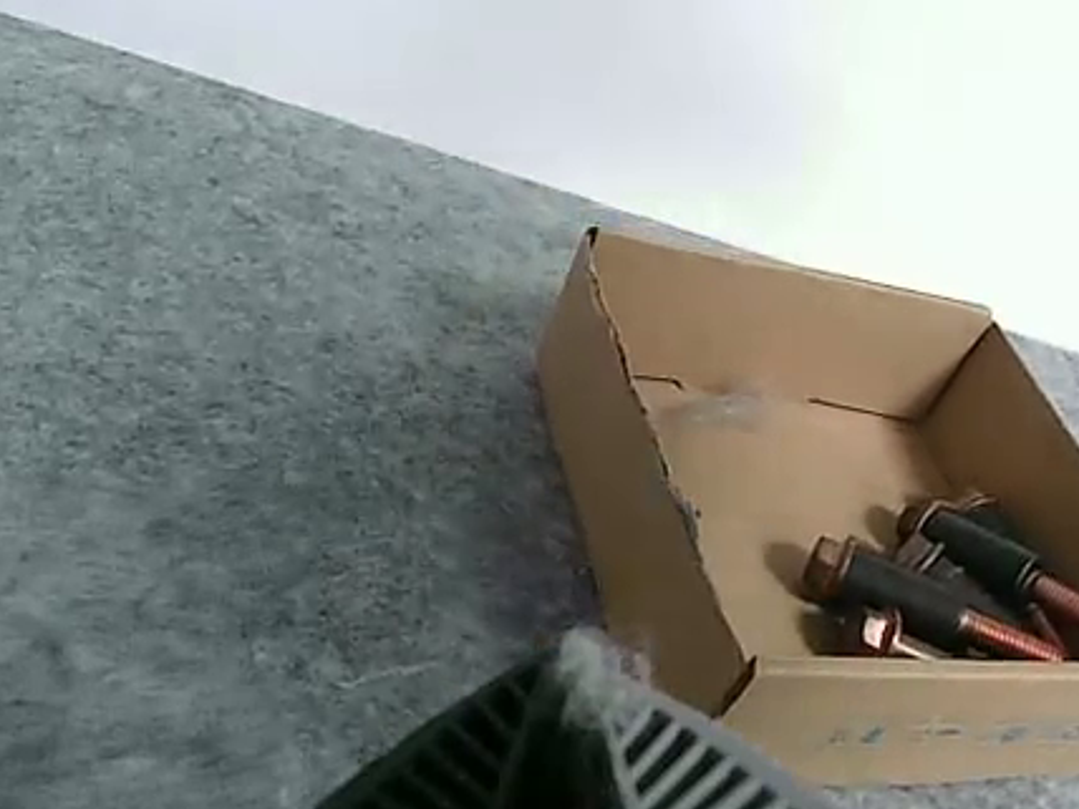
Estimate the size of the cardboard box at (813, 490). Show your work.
True size ~ 17.7 cm
Edges: (645, 241), (1004, 774)
Size in the image = sqrt((1004 - 645)**2 + (774 - 241)**2) = 643 px
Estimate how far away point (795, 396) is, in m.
0.386
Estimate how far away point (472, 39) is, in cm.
39.6
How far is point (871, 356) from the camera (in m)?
0.379
